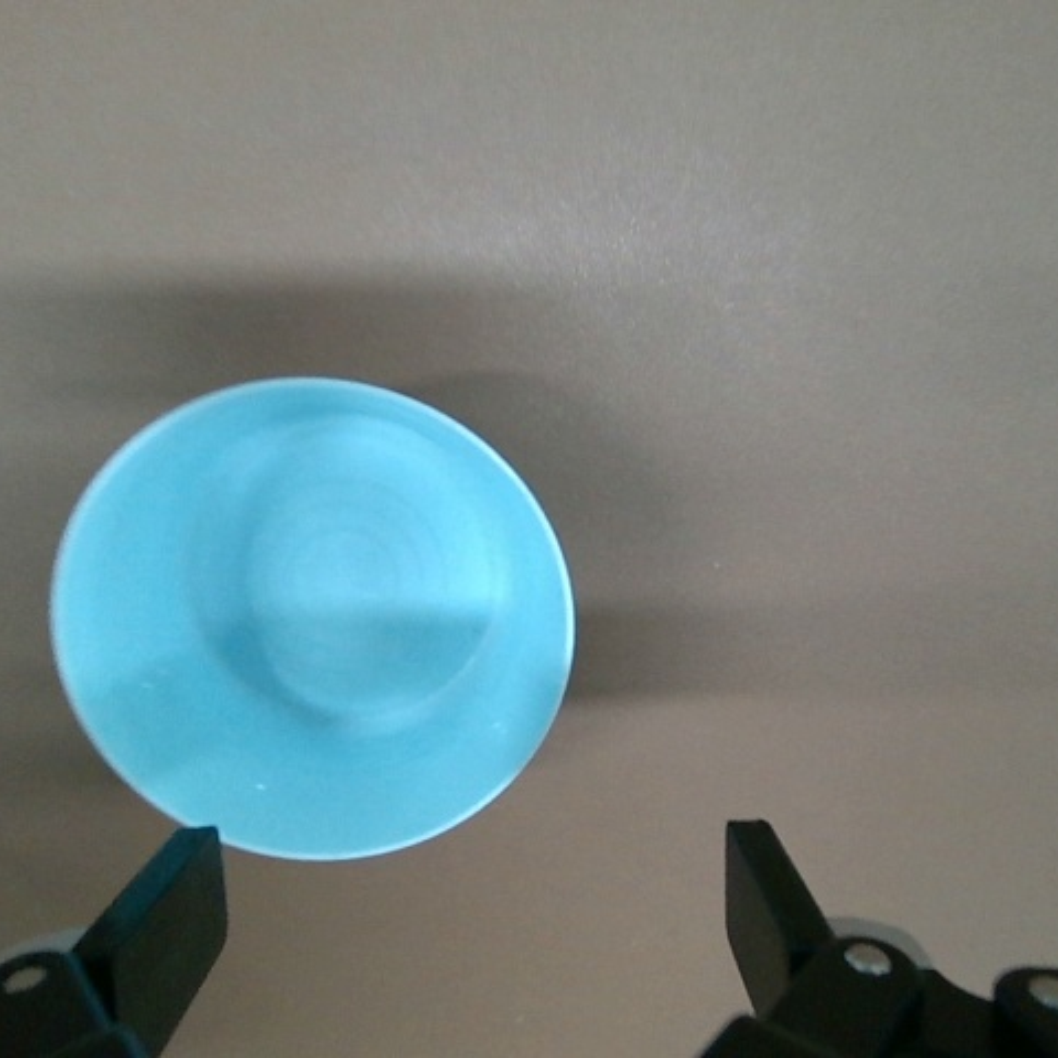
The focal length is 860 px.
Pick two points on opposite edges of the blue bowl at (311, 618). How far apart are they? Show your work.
True size ≈ 12.2 cm
Edges: (51, 620), (574, 620)
Apparent size = 574 - 51 = 523 px
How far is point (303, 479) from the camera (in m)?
0.232
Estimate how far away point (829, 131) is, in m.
0.221
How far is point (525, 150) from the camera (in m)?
0.217
